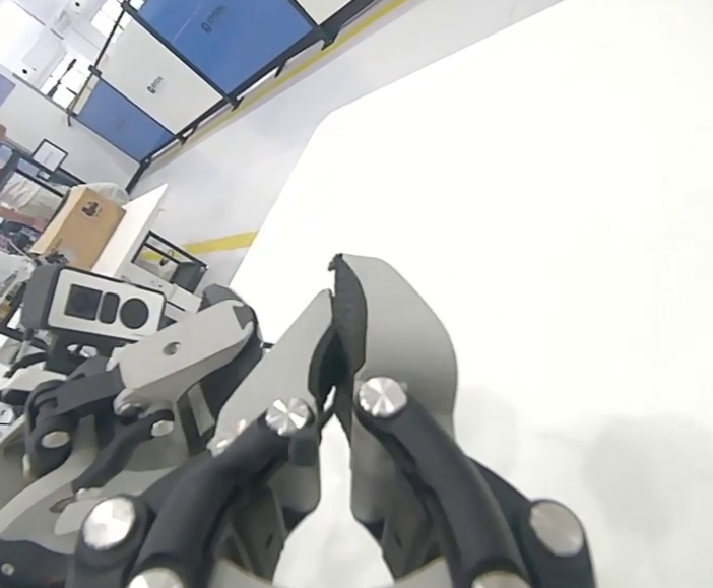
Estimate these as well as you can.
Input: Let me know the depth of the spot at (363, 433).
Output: around 87 mm
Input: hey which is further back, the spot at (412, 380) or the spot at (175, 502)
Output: the spot at (412, 380)
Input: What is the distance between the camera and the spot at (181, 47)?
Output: around 3499 mm
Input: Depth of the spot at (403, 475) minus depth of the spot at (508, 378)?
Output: around -184 mm
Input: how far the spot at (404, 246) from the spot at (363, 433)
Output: around 318 mm
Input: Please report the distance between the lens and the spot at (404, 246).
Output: around 395 mm
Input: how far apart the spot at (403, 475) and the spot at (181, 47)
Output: around 4161 mm
